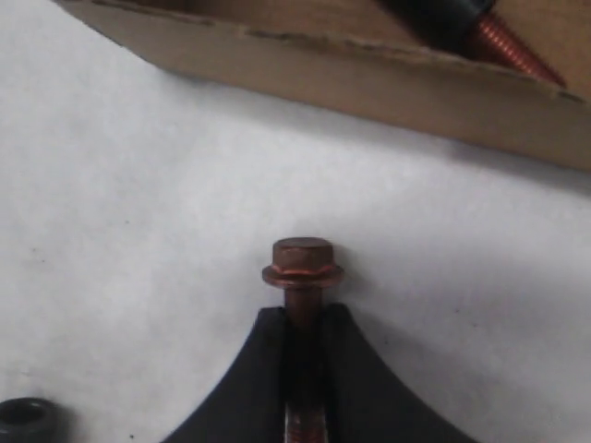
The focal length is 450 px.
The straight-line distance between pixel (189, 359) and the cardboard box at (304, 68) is 8.8 cm.
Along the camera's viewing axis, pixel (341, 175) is 12.3 cm out.
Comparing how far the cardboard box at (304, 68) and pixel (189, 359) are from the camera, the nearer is the cardboard box at (304, 68).
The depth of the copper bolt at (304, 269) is 10.5 cm.
